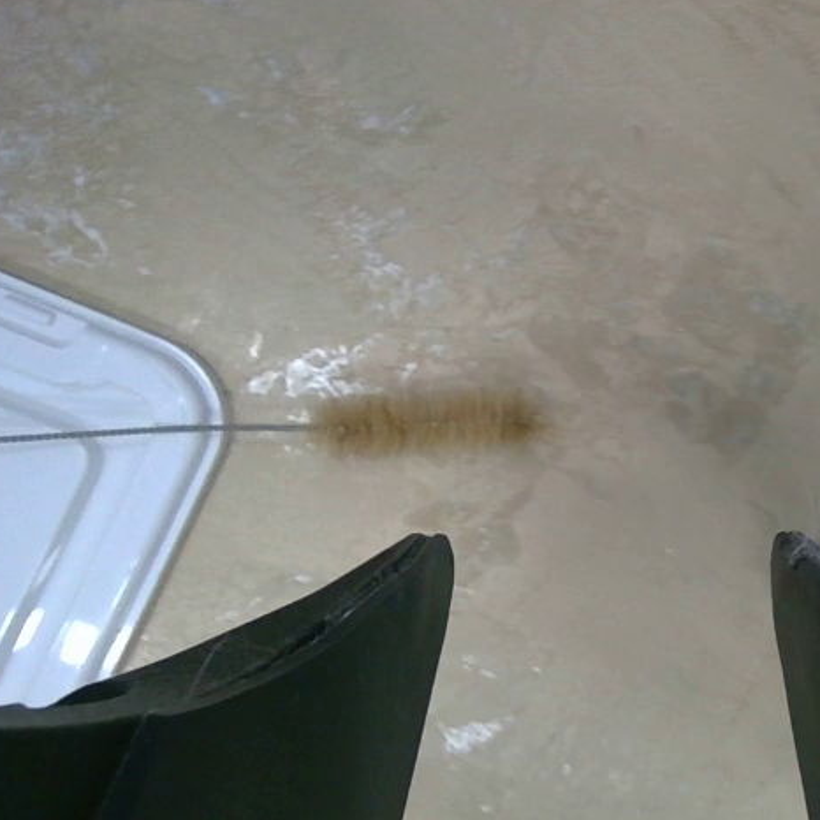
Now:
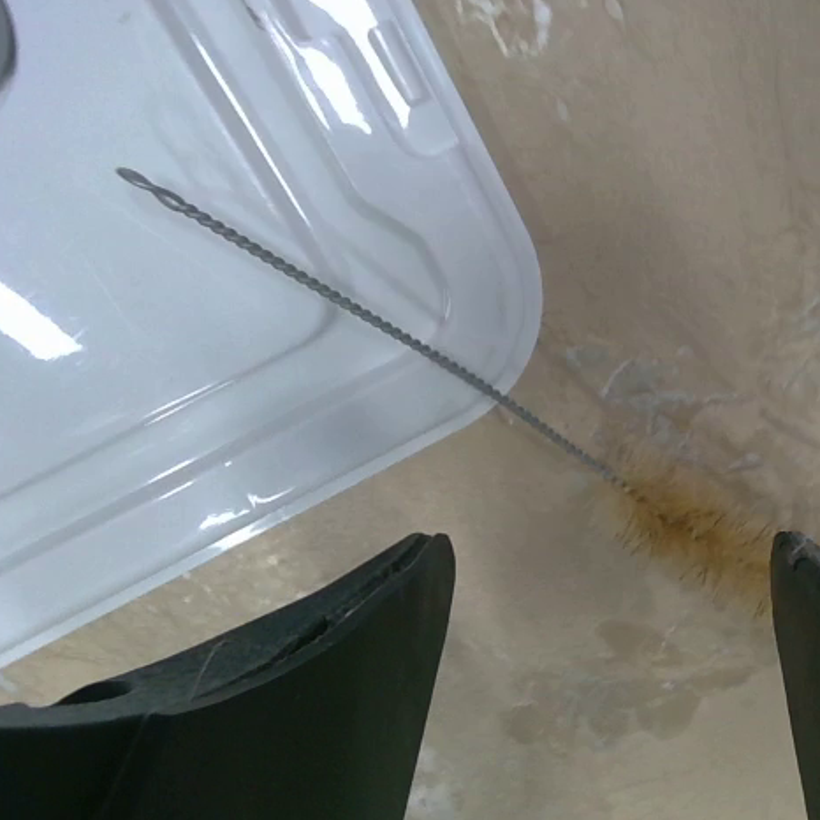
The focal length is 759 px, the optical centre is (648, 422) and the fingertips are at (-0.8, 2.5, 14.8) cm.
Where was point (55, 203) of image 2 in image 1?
out of view
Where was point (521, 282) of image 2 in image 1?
[178, 366]
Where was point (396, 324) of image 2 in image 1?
[126, 427]
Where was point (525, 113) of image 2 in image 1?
[126, 285]
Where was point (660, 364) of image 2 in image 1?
[309, 354]
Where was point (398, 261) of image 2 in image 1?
[103, 399]
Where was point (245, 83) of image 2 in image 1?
out of view
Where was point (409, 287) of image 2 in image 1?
[119, 408]
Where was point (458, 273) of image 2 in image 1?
[139, 384]
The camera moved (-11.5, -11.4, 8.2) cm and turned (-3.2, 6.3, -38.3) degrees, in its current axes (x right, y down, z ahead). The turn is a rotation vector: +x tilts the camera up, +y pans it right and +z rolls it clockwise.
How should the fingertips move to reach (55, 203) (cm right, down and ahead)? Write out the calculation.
Same point in image 1: out of view, so can't triangulate
Depth by eye: about 13.8 cm
Right of the camera: about -11.0 cm
Down from the camera: about -4.0 cm
From the fingertips = (right, down, depth) - fingertips = (-11.0, -4.0, 13.8) - (-0.8, 2.5, 14.8) = (-10.2, -6.5, -1.0) cm
Between the fingers? no
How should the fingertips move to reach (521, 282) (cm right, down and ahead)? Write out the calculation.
Same point in image 1: (178, 366)
Lens distortion: small
Corrected for the turn = (178, 366) rotated by (3.2, -6.3, 38.3) degrees = (217, -13)
Parallax in x = 217 - 521 = -304 px
Pixels from centre = 217 - 648 = -431 px
Depth = (focal length * move right - pixels from centre * move ahead) / parallax = (759 * (-11.5) - (-431) * 8.2) / (-304) = (-8728.5 - (-3534.2)) / (-304) = -5194.3 / (-304) = 17.1 cm
Right of the camera = (x - centre x) * depth / focal length = (521 - 648) * 17.1 / 759 = -2.9 cm
Down from the camera = (y - centre y) * depth / focal length = (282 - 422) * 17.1 / 759 = -3.2 cm
From the fingertips = (right, down, depth) - fingertips = (-2.9, -3.2, 17.1) - (-0.8, 2.5, 14.8) = (-2.1, -5.7, 2.3) cm
Between the fingers? no
